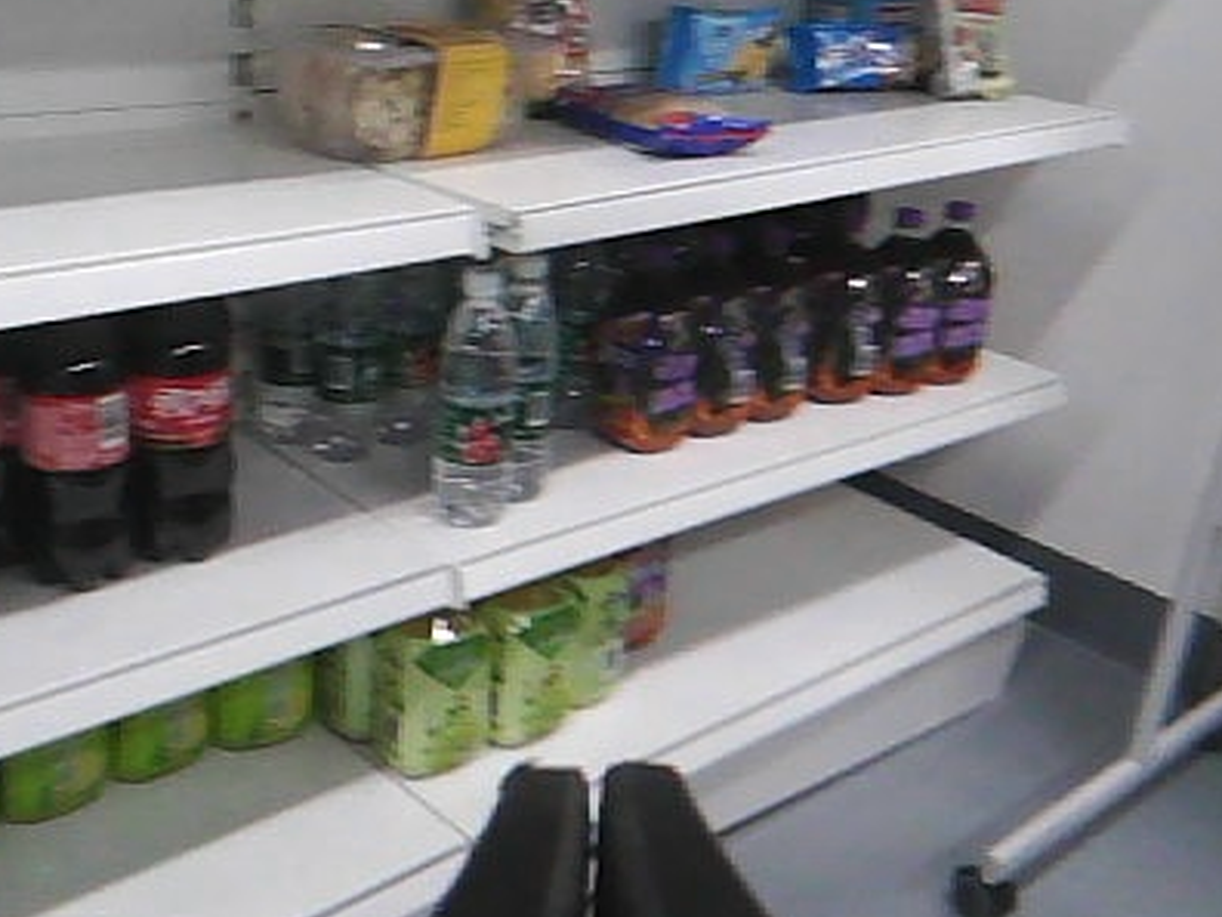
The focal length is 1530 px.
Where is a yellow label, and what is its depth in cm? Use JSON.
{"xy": [470, 63], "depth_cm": 121.8}
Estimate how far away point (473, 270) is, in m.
1.20
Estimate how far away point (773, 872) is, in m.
1.42
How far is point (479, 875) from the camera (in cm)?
10.2
